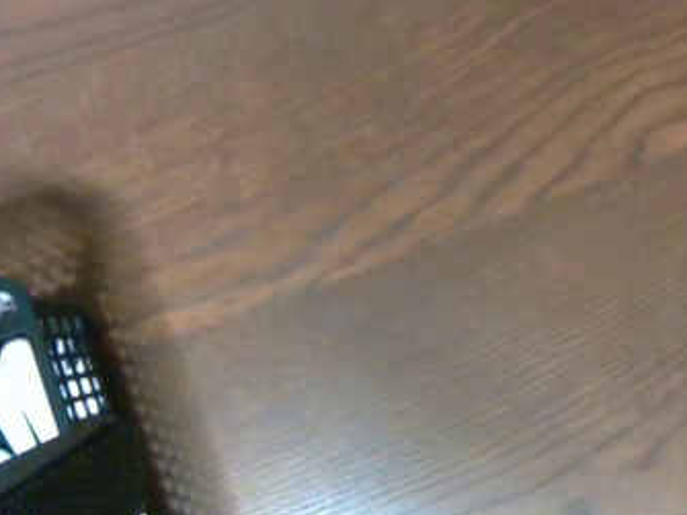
Input: Where along the depth axis is point [487, 46], counting from the camera? Measure in centimeters.
Output: 42.5
Input: Please verify whether the lens is less than 100 centimeters from point [534, 9]. Yes or no?
Output: Yes.
Input: If I'm looking through this camera, how far away is point [349, 421]? Measure in centimeters.
Output: 42.3
Input: How far is point [245, 269] from where the picture was taken? Measure in centimeters.
Output: 43.9
Input: depth from camera for point [62, 226]
Measure in centimeters.
Output: 45.9
Input: Checking: how far is point [491, 489] from my camera right now? Measure in centimeters.
Output: 40.8
Input: distance from camera to point [452, 376]? Measure in centimeters.
Output: 41.5
Input: How far are point [491, 489] and point [349, 421] from each other? Measure in centimeters.
Output: 9.7
